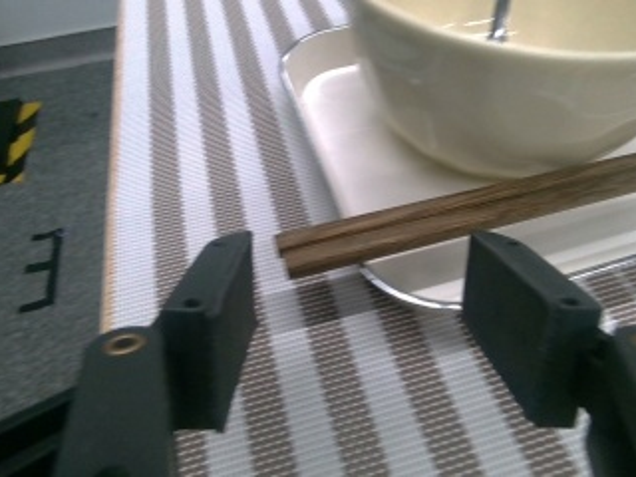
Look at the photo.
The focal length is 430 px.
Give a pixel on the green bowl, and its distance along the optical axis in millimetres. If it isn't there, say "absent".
absent
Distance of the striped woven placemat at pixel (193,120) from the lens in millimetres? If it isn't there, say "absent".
202 mm
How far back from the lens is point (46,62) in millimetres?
1416 mm
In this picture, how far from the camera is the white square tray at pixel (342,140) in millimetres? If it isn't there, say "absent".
184 mm
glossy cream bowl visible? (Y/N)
Y
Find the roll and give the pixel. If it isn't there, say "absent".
absent
